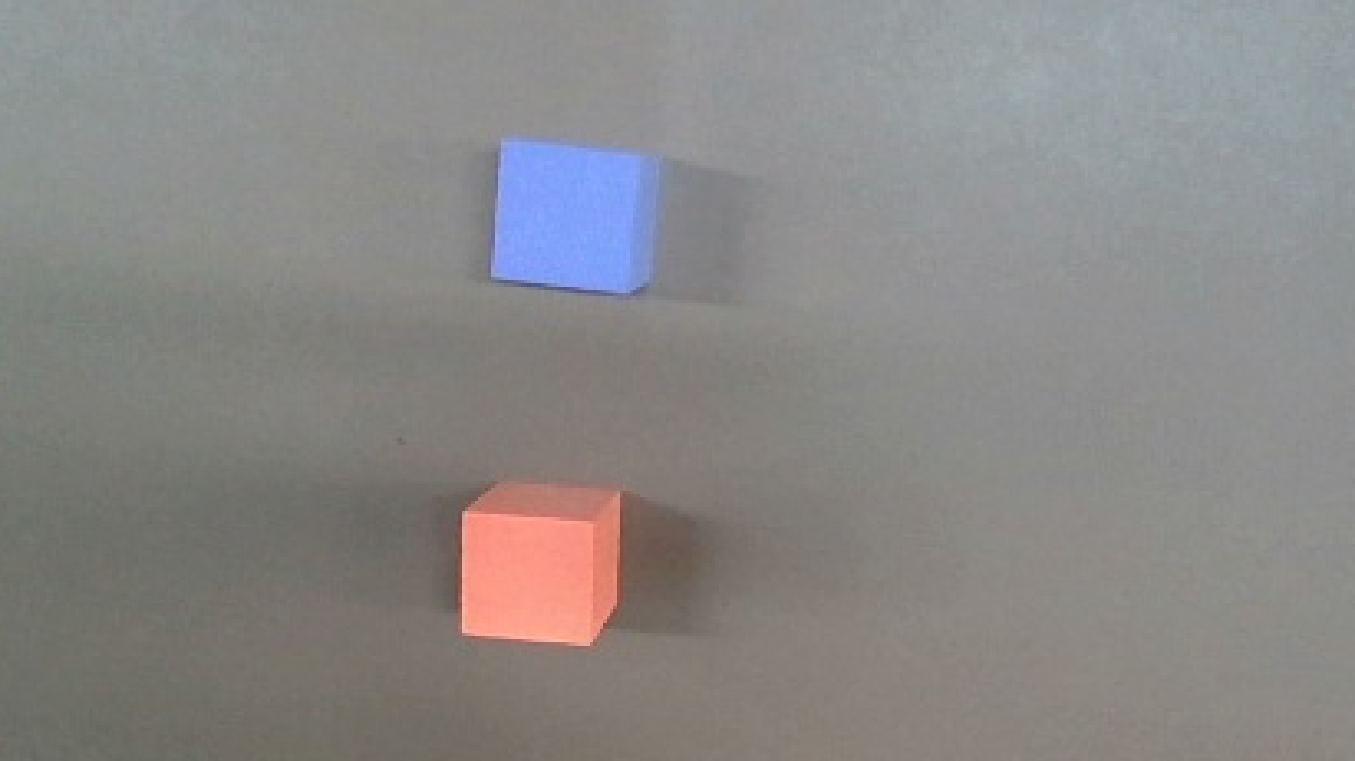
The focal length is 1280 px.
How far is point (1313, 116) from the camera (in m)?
0.575
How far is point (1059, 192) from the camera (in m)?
0.591
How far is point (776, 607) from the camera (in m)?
0.647
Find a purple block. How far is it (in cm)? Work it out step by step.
Location: (572, 215)
Edges: (567, 288), (583, 147)
Size in the image = sqrt((583 - 567)**2 + (288 - 147)**2) = 142 px
Physical size ~ 6.1 cm
Depth = focal length * physical size / size in the image = 1280 * 6.1 / 142 = 55.0 cm
